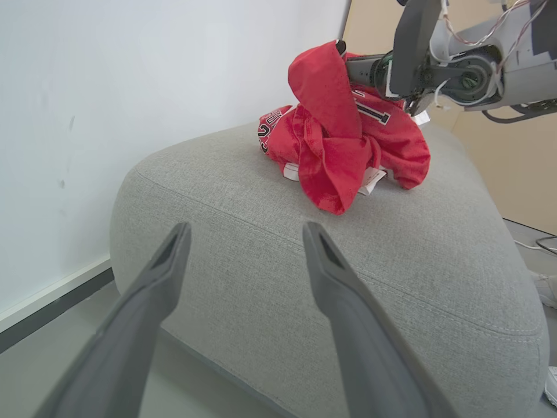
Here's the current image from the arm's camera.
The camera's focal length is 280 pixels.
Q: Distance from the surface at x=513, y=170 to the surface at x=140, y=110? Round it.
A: 150 cm
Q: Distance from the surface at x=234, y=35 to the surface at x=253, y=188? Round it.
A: 49 cm
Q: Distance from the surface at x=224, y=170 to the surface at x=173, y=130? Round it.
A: 30 cm
